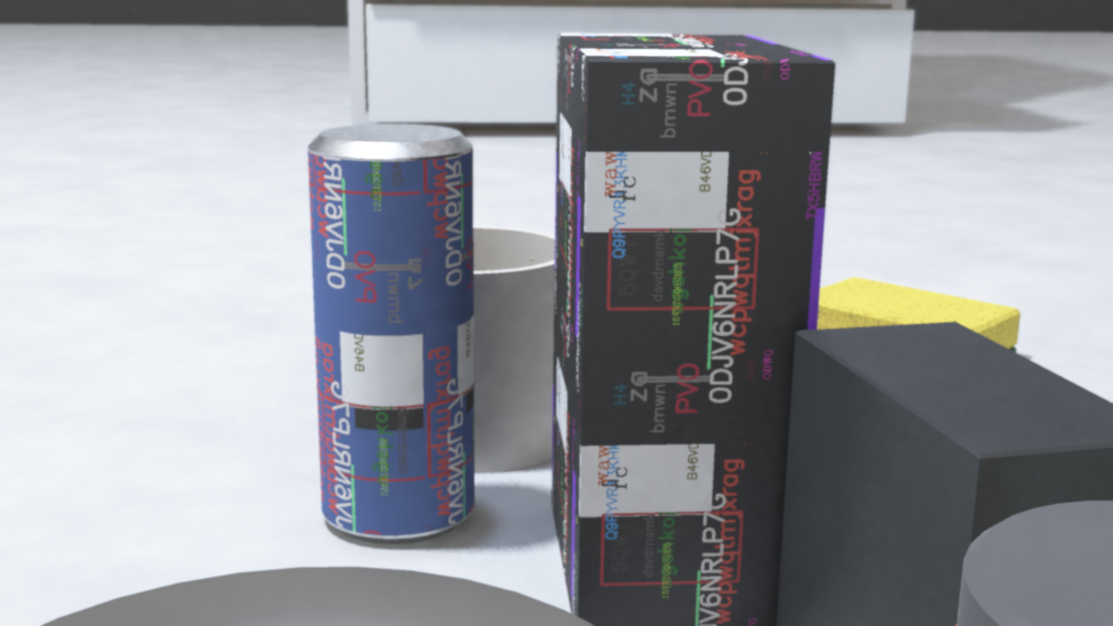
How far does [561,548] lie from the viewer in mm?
423

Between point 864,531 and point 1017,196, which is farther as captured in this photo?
point 1017,196

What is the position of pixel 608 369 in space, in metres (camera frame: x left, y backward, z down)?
(-0.014, -0.349, 0.015)

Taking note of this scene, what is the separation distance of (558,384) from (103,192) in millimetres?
719

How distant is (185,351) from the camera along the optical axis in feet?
2.088

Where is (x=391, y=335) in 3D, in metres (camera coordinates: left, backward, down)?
(0.052, -0.411, 0.007)

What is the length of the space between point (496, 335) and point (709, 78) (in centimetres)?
17.6

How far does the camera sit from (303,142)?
51.85 inches

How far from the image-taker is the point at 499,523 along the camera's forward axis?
451 mm

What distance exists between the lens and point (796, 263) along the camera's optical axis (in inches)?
13.57

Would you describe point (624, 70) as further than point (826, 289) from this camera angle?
No

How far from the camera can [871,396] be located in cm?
30.0

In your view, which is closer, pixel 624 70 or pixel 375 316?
pixel 624 70

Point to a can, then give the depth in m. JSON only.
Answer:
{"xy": [394, 329], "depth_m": 0.410}

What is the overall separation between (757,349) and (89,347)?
0.406m

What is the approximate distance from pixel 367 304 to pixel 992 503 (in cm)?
21.2

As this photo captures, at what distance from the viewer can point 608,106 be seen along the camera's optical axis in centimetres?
33.0

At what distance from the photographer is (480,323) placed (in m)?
0.478
